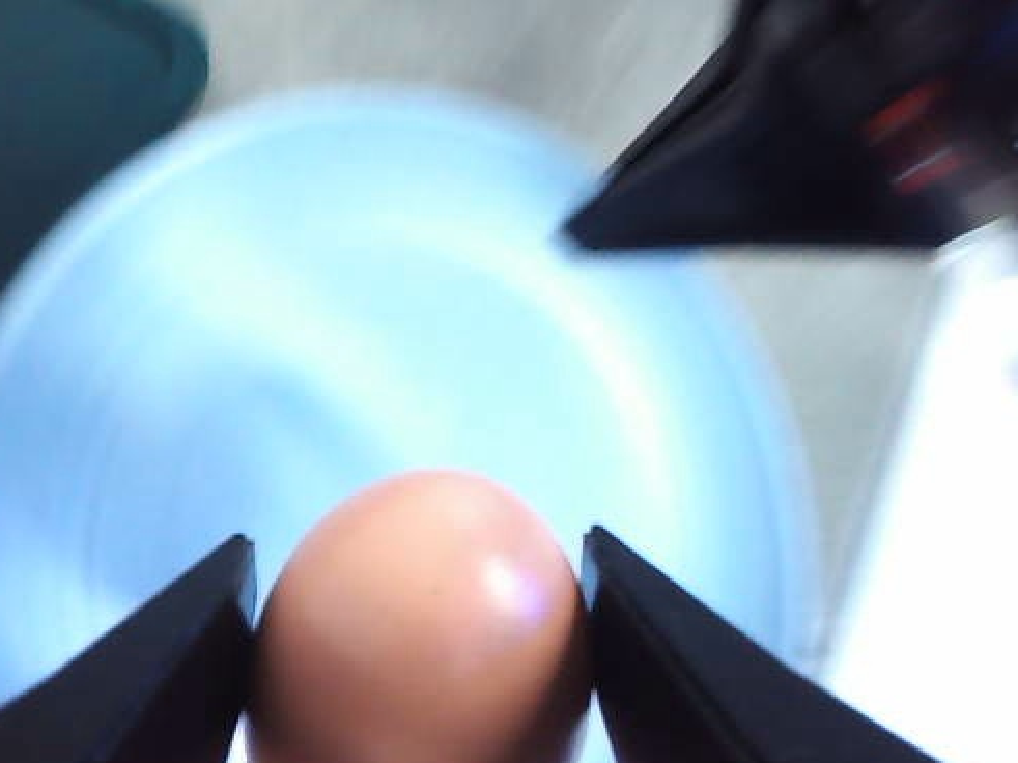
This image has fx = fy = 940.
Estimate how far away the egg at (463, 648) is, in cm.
10.9
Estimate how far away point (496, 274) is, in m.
0.285
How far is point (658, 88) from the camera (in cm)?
35.8
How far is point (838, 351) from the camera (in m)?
0.338
